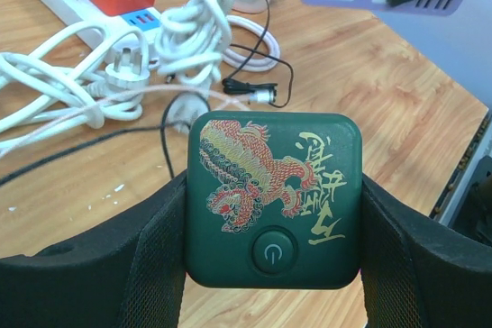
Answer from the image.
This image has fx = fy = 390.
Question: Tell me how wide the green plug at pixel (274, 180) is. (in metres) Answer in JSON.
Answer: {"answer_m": 0.054}

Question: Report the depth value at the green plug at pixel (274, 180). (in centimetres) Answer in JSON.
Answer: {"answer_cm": 11.9}

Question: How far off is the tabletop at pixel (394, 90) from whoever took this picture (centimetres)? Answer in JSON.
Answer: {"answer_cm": 57.6}

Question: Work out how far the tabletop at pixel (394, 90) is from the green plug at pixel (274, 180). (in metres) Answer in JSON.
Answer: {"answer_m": 0.494}

